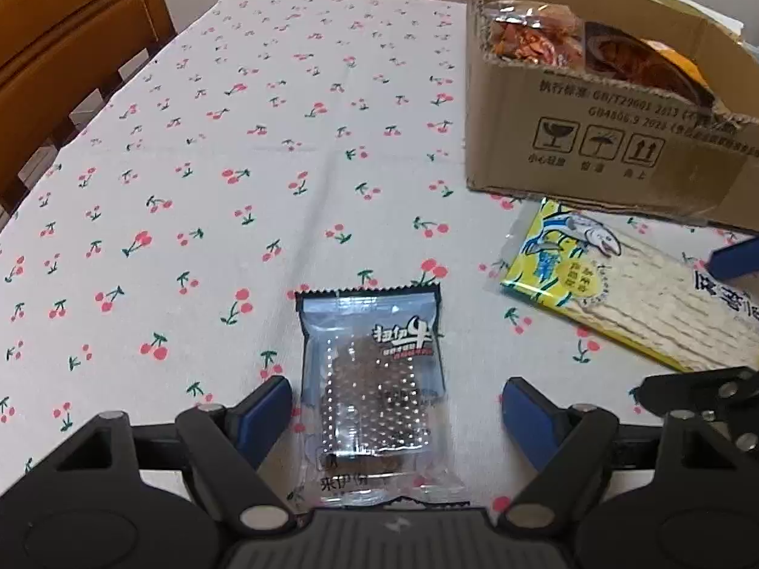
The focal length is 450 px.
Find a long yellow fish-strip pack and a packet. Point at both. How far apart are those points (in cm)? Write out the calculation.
Long yellow fish-strip pack: at (586, 271), depth ≈ 19.5 cm
Packet: at (373, 435), depth ≈ 13.8 cm
Gap in the image plane ≈ 10.8 cm
Depth gap = 19.5 − 13.8 = 5.7 cm
Distance = √(gap in the image plane² + depth gap²) = √(10.8² + 5.7²) = 12.2 cm
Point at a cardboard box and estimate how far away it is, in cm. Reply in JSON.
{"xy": [583, 139], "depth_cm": 20.0}
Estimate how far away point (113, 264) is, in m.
0.199
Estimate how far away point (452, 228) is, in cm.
22.2
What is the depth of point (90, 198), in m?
0.229
